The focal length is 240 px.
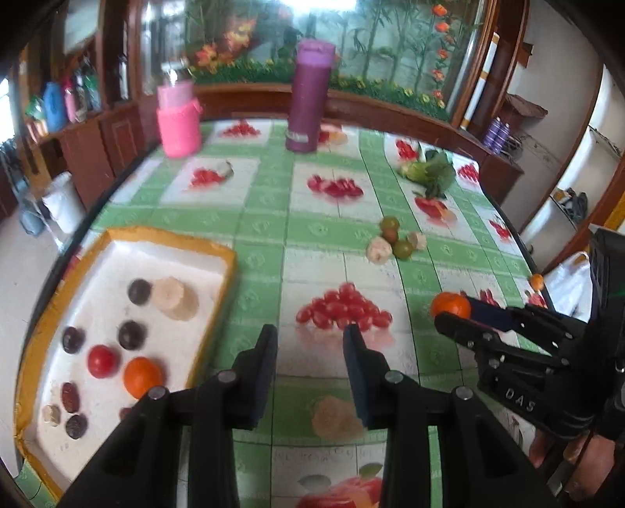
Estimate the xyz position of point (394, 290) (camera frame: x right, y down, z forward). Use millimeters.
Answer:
(94, 24, 253)

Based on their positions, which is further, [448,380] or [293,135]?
[293,135]

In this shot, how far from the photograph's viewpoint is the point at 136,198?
0.29 meters

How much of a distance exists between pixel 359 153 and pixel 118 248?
460 mm

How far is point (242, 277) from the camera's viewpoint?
23.5cm

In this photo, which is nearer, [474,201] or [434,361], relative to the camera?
[434,361]

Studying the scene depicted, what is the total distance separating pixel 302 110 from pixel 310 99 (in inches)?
1.01

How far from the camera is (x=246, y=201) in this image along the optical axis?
1.005 feet

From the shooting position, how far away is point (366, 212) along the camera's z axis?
32.9cm

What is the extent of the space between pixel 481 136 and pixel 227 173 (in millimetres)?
1542

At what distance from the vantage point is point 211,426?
52 mm

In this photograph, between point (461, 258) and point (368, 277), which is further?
point (461, 258)

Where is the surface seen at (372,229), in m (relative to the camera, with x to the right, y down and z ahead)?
(0.084, -0.052, 0.308)

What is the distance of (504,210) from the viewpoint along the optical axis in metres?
1.24

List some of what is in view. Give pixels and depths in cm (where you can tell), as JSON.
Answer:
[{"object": "orange", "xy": [450, 304], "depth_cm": 15.9}, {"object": "yellow-rimmed white tray", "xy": [218, 250], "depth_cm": 20.0}, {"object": "red tomato", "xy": [102, 361]}]

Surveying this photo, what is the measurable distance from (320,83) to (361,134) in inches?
7.32

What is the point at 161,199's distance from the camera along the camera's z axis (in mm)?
291

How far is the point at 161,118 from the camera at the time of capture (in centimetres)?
29.3
